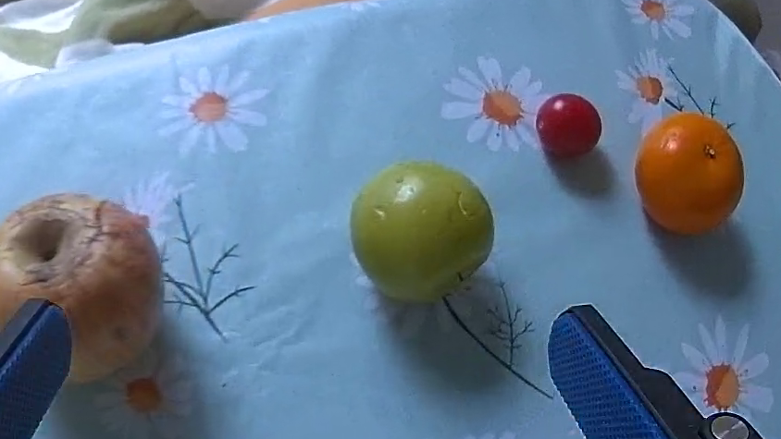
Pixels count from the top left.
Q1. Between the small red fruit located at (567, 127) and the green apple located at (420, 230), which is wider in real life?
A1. the green apple

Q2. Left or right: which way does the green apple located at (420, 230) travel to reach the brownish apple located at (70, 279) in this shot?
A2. left

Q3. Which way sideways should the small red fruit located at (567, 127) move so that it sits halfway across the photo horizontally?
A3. left

